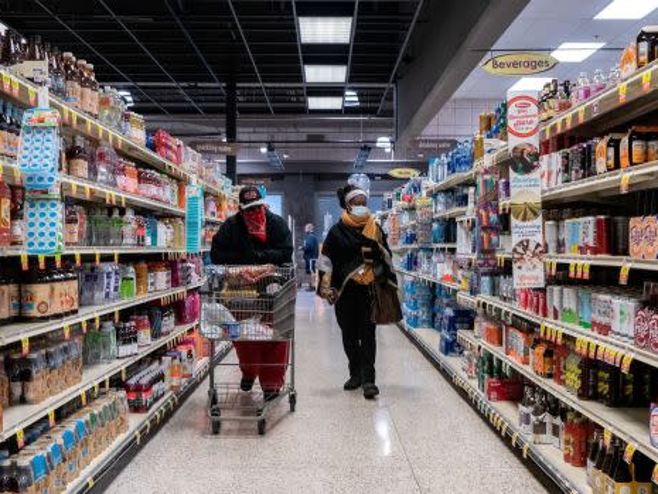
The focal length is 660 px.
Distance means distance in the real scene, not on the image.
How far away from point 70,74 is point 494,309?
333 centimetres

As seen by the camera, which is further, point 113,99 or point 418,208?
point 418,208

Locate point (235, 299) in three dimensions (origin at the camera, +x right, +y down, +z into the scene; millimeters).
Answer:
(-660, 369, 4655)

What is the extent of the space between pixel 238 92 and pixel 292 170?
7778 mm

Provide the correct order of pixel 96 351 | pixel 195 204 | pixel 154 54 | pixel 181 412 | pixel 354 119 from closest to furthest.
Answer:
1. pixel 96 351
2. pixel 181 412
3. pixel 195 204
4. pixel 154 54
5. pixel 354 119

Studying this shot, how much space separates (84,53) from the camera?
11881 millimetres

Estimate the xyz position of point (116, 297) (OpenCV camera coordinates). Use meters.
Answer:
(-1.45, 0.35, 4.48)

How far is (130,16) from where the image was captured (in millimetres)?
9707

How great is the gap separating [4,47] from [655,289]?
3.23 m

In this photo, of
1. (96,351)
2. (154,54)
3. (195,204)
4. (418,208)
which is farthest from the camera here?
(154,54)

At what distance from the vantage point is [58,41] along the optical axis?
11.1m

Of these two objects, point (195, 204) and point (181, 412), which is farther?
point (195, 204)

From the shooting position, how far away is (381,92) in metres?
16.0

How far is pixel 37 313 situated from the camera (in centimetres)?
319

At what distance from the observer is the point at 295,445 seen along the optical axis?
449 cm

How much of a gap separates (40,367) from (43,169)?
3.37 feet

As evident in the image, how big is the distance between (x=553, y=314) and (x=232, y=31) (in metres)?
8.49

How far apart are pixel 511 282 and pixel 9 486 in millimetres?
3327

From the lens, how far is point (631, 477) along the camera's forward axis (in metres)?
2.91

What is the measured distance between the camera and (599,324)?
3.28m

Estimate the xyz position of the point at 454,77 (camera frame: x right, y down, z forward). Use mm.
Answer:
(1738, -2348, 9224)

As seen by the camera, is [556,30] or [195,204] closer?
[195,204]

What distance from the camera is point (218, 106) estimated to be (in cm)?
1728
